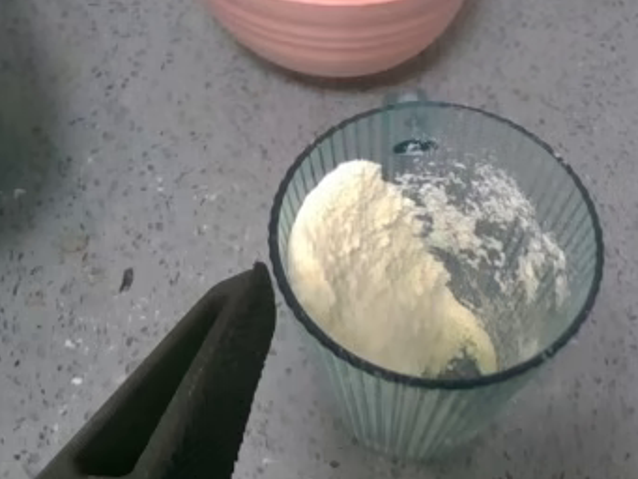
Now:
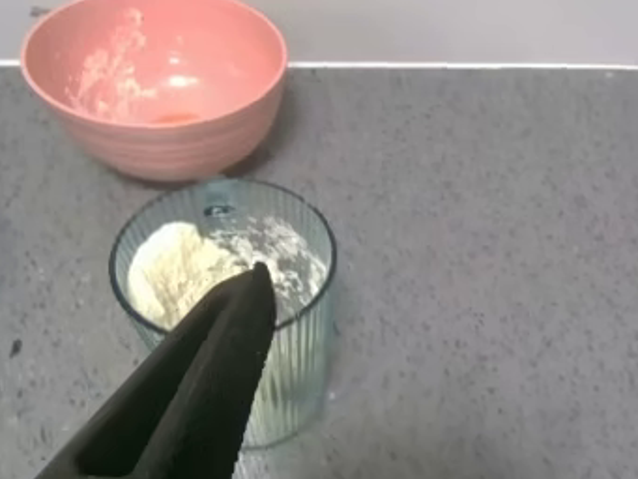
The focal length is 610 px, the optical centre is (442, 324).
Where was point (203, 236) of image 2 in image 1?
[386, 180]
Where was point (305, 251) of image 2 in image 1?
[528, 221]
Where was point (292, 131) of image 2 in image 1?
[472, 22]
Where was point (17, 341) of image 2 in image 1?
[129, 271]
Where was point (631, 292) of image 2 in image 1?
out of view
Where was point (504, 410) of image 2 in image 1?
out of view
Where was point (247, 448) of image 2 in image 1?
[400, 457]
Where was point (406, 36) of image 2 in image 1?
out of view
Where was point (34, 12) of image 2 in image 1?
out of view
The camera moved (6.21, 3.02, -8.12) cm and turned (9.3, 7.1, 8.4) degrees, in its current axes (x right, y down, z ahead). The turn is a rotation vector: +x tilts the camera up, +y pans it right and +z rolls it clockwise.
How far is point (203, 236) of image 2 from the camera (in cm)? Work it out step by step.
In image 1: (386, 180)
Lens distortion: small
Without the rotation = (386, 180) rotated by (-9.3, -7.1, -8.4) degrees = (298, 295)
Disparity in x = 298 - 203 = 95 px
Pixels from centre = 298 - 442 = -144 px
Depth = (focal length × move right - pixels from centre × move ahead) / disparity = (610 × 6.21 - (-144) × (-8.12)) / 95 = (3788.1 - 1169.28) / 95 = 2618.82 / 95 = 27.6 cm
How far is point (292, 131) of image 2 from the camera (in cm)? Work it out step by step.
In image 1: (472, 22)
Lens distortion: small
Without the rotation = (472, 22) rotated by (-9.3, -7.1, -8.4) degrees = (362, 140)
Disparity in x = 362 - 292 = 70 px
Pixels from centre = 362 - 442 = -80 px
Depth = (focal length × move right - pixels from centre × move ahead) / disparity = (610 × 6.21 - (-80) × (-8.12)) / 70 = (3788.1 - 649.6) / 70 = 3138.5 / 70 = 44.8 cm
